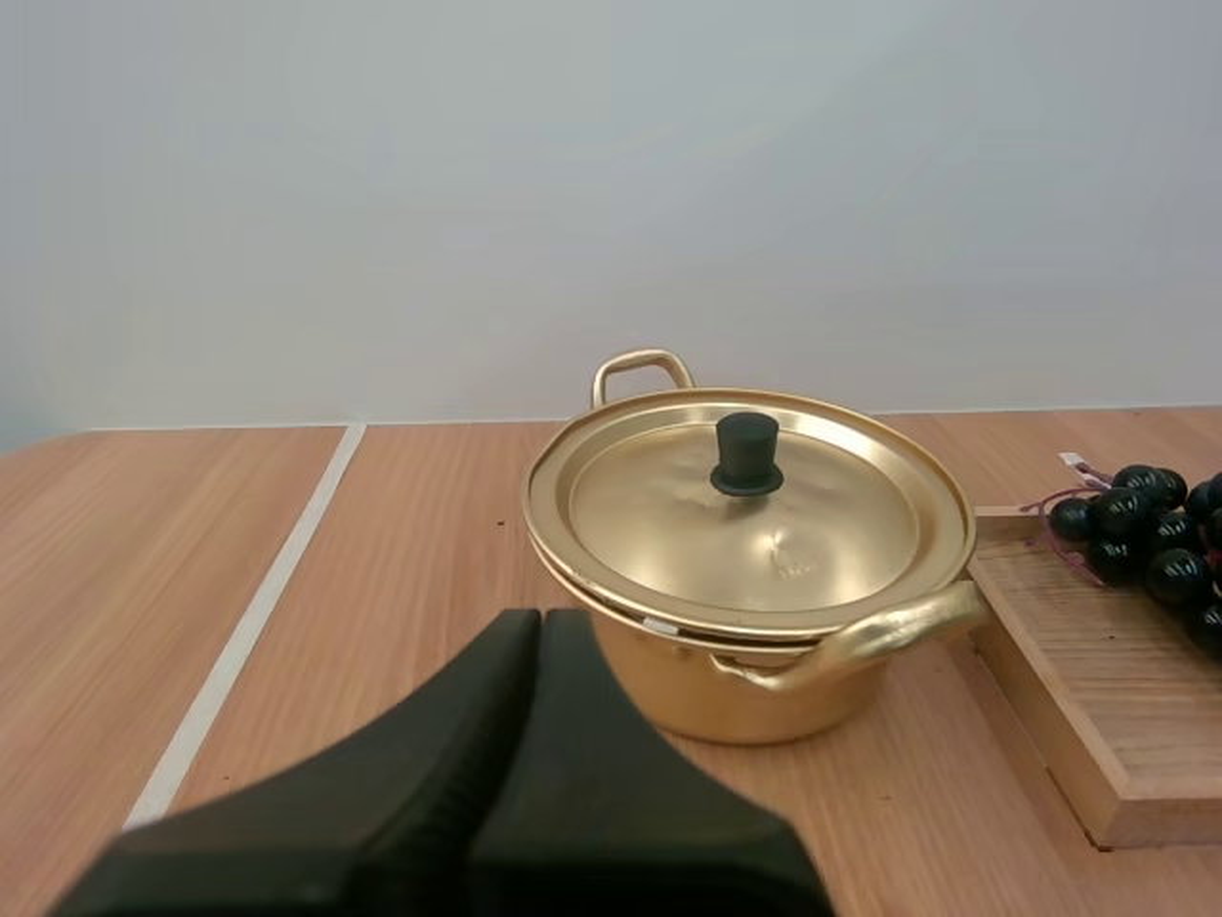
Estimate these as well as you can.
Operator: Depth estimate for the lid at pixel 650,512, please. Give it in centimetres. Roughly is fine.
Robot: The lid at pixel 650,512 is at a depth of 28 centimetres.
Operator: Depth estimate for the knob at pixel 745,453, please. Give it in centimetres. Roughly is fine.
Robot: The knob at pixel 745,453 is at a depth of 28 centimetres.
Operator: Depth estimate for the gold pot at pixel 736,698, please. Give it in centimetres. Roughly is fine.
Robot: The gold pot at pixel 736,698 is at a depth of 25 centimetres.
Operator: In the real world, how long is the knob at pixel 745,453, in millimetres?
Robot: Measured along its longest side, the knob at pixel 745,453 is about 32 millimetres.
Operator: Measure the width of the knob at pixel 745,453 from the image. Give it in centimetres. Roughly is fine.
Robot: In reality, the knob at pixel 745,453 is 2 centimetres wide.
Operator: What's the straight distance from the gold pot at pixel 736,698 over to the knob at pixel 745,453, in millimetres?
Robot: The vector from the gold pot at pixel 736,698 to the knob at pixel 745,453 has a length of 87 millimetres.
